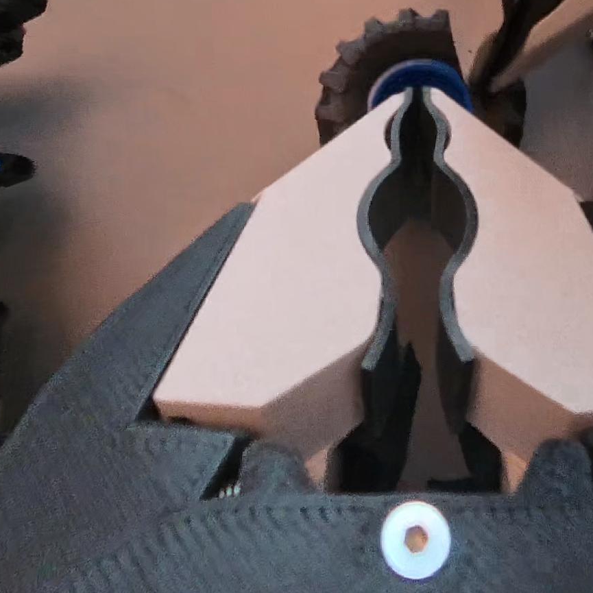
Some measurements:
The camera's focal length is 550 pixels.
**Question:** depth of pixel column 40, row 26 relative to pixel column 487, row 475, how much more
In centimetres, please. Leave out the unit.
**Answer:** 2.9

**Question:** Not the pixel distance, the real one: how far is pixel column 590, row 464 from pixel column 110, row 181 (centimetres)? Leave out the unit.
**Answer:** 16.4

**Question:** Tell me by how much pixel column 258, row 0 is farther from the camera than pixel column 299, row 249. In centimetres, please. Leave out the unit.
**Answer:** 7.8

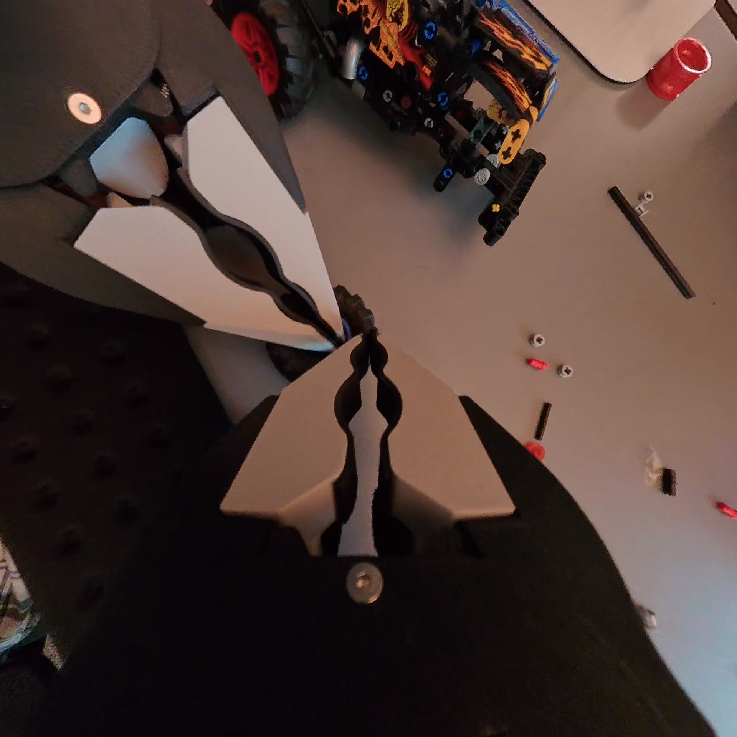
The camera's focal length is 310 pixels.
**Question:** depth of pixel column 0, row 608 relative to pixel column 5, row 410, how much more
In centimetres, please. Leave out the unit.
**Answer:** 9.5

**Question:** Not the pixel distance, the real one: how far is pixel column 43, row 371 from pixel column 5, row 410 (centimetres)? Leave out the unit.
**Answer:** 2.1

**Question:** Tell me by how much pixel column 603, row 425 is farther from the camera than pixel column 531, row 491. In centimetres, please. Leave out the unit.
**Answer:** 12.8

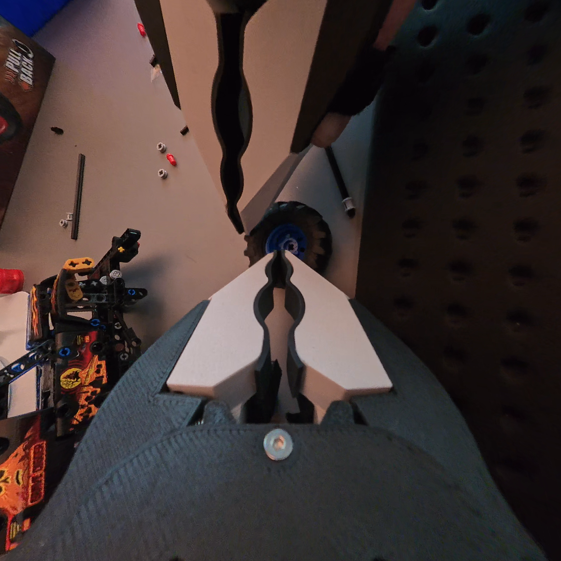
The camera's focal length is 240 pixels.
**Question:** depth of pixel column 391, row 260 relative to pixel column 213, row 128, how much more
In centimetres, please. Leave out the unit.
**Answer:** 2.7

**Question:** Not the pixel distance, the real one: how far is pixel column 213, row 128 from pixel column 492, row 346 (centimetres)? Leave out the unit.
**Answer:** 16.2

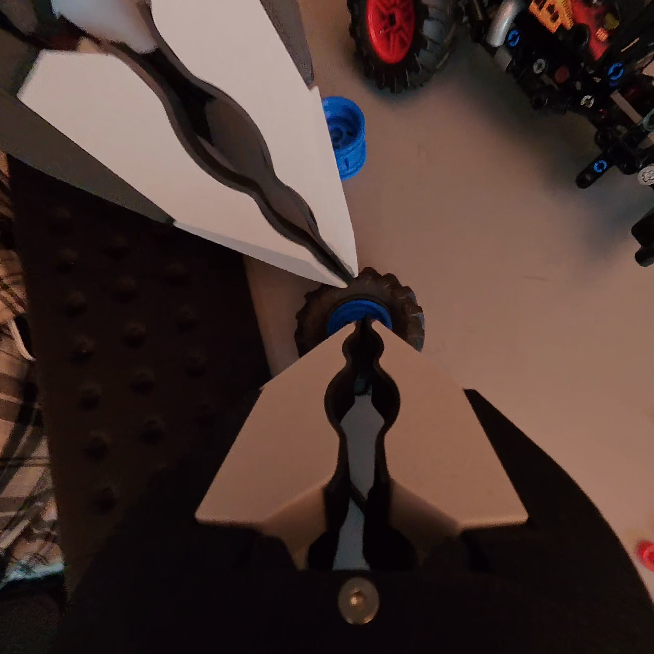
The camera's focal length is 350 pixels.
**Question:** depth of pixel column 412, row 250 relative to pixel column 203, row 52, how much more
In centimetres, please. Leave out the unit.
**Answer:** 7.8

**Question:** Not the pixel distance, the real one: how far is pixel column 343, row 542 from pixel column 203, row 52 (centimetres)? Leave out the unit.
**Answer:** 17.6

